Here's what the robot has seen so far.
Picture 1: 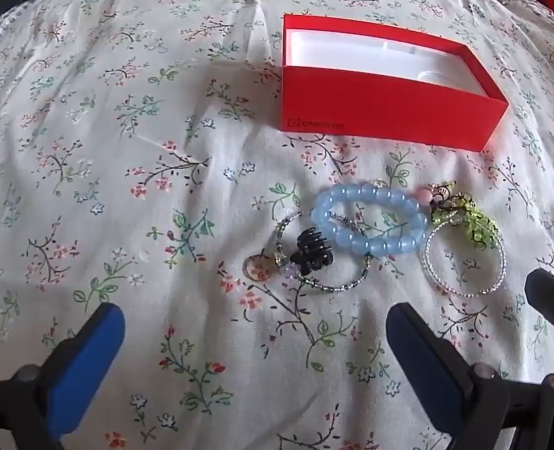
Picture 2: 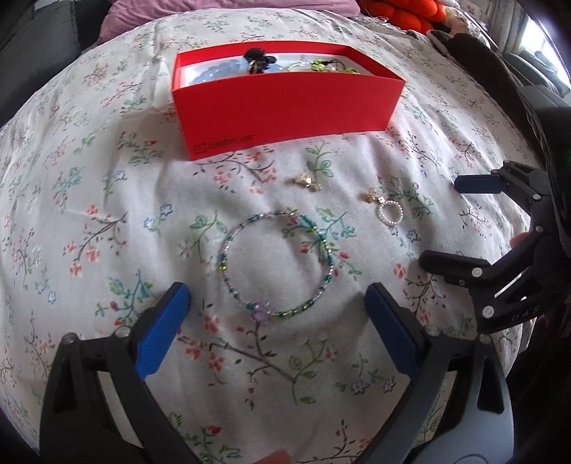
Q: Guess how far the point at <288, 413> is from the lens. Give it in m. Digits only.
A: 0.078
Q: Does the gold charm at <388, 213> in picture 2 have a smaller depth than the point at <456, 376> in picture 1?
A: no
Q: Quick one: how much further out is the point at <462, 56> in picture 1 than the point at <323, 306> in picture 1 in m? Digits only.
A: 0.062
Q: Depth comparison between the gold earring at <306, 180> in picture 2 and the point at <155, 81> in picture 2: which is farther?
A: point at <155, 81> in picture 2
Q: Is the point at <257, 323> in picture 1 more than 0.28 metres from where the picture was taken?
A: no
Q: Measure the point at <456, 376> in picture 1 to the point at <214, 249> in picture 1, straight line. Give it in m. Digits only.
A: 0.147
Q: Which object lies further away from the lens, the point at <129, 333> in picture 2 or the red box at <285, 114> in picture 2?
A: red box at <285, 114> in picture 2
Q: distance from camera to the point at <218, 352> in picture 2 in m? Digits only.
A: 0.091
